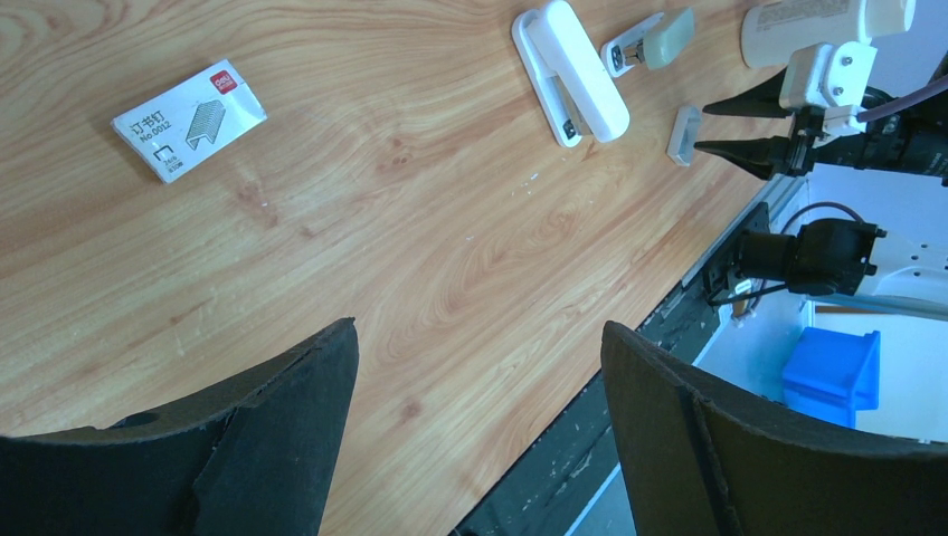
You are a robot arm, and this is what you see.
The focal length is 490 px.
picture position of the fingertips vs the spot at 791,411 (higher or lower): Higher
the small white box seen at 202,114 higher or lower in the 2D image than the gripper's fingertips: Higher
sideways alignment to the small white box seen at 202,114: Left: 12.1 centimetres
